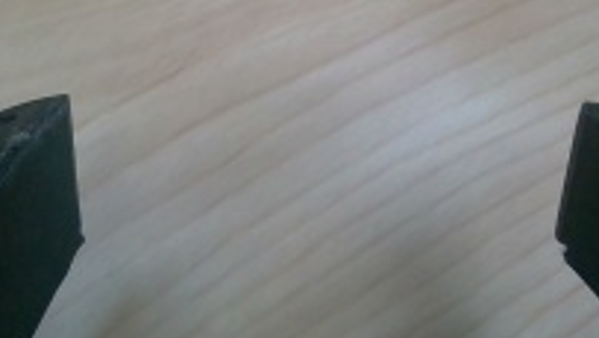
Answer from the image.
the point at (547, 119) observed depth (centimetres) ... 13.9
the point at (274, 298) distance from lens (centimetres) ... 11.7
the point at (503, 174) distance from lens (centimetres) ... 13.2
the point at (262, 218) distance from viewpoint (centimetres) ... 12.3
